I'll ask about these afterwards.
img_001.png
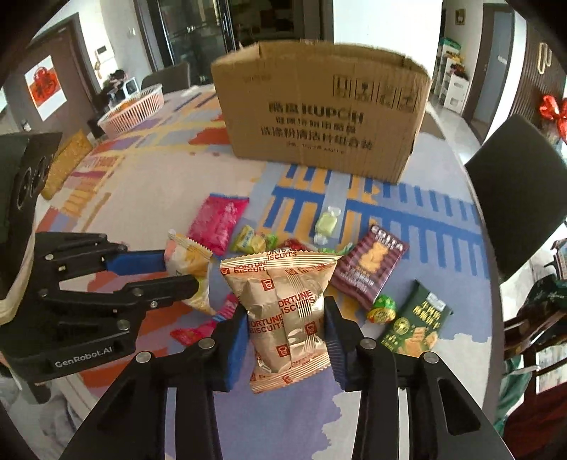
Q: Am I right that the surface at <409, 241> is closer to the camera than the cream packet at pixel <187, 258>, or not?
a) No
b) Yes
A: a
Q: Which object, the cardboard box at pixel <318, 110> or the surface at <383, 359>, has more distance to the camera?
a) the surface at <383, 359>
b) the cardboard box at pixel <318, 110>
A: b
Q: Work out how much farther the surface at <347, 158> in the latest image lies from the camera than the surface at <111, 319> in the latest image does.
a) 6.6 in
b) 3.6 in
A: a
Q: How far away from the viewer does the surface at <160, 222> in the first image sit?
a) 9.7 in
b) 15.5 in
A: a
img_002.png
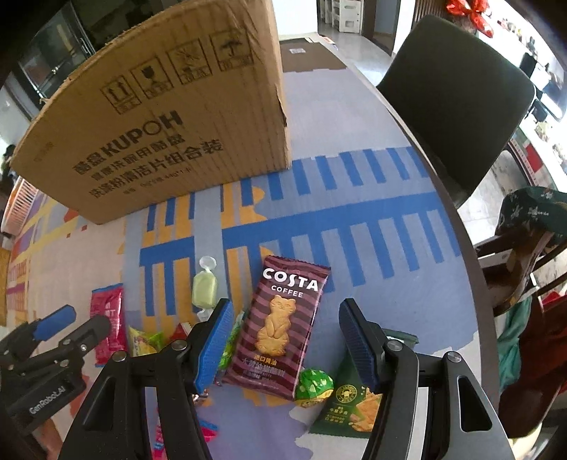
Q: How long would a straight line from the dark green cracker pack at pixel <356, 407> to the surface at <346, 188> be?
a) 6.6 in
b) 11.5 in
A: a
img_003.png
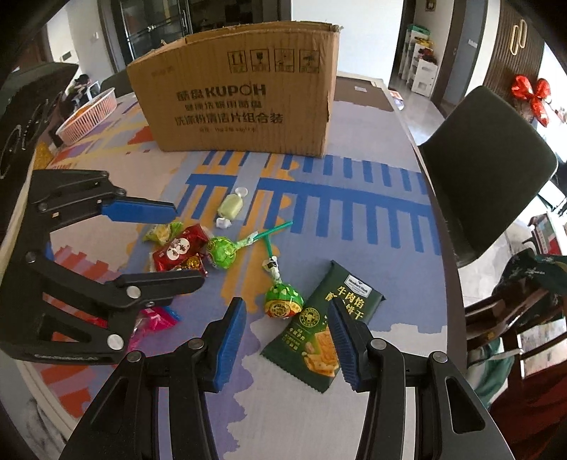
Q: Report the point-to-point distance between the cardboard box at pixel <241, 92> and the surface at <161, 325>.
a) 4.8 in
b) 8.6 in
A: b
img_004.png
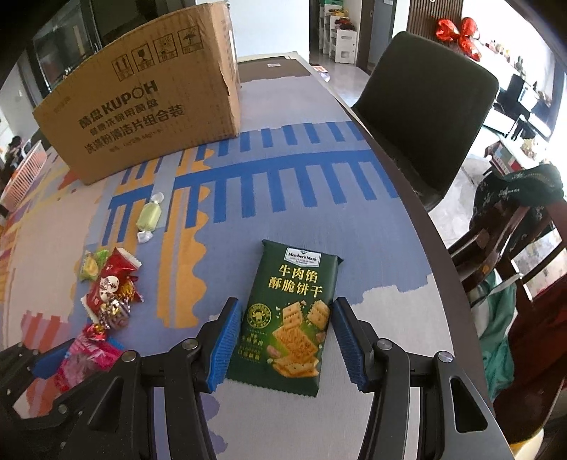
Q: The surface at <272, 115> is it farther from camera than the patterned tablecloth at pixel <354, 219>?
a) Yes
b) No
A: a
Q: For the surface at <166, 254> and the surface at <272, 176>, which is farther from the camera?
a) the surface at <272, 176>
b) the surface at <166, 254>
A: a
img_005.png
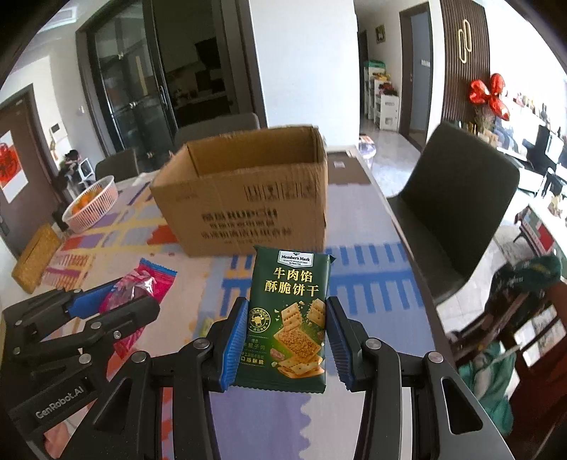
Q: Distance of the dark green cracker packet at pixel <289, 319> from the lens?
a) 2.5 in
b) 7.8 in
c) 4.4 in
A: c
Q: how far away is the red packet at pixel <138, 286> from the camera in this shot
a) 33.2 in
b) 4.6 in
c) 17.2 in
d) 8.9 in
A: b
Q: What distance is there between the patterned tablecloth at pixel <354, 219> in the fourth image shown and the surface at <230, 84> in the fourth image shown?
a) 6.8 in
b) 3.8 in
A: a
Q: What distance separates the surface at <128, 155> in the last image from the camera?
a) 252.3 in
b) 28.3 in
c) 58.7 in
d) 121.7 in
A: b
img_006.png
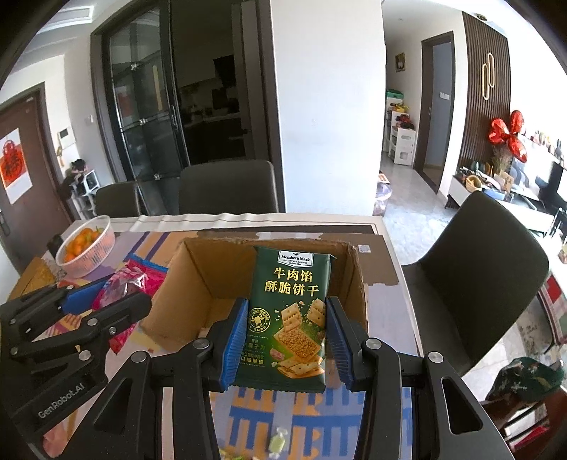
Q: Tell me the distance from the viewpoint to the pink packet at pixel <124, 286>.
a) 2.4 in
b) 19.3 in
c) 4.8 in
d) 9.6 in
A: c
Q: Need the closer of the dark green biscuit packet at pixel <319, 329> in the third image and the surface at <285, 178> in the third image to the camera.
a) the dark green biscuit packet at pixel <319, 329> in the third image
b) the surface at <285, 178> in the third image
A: a
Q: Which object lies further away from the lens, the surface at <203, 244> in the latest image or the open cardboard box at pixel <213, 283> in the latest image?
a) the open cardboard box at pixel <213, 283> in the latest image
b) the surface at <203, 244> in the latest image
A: a
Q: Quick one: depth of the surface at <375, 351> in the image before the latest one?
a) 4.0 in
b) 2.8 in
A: b
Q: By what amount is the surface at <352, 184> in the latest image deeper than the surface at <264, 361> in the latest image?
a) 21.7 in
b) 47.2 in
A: b
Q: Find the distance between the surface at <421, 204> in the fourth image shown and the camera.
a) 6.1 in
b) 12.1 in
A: a
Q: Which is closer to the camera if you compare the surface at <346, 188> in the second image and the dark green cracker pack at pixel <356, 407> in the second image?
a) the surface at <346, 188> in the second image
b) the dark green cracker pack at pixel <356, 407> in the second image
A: b
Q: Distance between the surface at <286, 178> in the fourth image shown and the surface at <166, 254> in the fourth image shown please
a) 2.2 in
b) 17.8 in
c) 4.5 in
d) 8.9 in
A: c
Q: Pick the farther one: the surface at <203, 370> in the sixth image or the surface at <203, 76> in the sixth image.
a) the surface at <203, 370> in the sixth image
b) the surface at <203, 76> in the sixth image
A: b
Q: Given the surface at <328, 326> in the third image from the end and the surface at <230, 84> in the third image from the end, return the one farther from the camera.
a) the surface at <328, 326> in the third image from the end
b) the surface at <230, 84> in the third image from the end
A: b
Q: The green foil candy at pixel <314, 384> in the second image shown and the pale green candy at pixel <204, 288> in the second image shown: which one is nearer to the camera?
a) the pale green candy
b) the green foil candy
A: b
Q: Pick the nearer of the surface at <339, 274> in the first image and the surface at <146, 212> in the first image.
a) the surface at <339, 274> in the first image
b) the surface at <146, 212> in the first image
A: a
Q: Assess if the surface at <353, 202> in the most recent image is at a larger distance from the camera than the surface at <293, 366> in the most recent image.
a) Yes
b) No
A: a
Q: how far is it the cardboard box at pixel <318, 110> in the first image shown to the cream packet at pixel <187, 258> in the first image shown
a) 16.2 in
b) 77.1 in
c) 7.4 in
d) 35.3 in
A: c
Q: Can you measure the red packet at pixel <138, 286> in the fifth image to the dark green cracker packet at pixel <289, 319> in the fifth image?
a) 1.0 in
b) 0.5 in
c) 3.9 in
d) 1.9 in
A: c
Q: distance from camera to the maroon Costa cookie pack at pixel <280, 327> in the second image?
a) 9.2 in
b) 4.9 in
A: b
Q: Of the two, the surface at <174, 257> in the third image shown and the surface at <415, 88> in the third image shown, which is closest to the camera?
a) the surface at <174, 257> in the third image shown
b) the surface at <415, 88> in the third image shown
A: a
